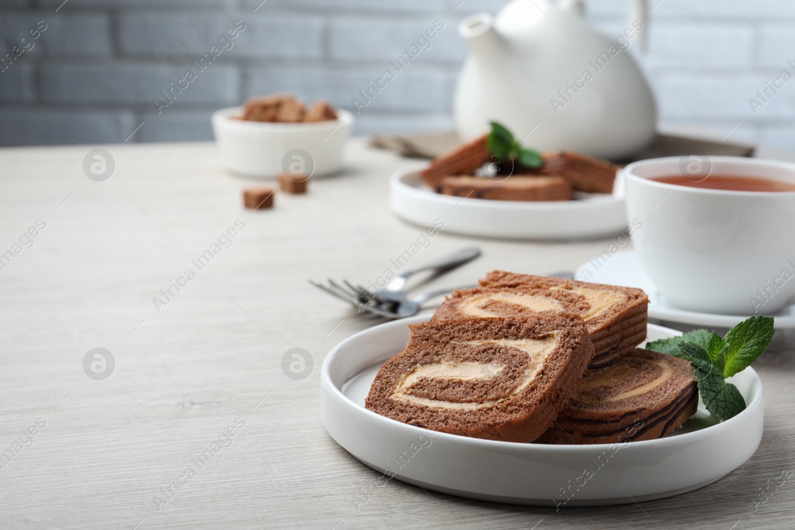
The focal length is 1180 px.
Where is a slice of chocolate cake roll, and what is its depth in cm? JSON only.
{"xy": [484, 376], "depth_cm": 51.6}
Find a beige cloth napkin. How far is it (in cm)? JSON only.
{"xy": [650, 152], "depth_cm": 116.8}
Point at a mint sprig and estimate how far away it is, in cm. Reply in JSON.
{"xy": [719, 359], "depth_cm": 54.5}
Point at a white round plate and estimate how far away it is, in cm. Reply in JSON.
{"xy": [527, 462], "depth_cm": 47.2}
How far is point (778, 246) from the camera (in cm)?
63.3
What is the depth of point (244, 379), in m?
0.592
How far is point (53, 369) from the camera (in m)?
0.601
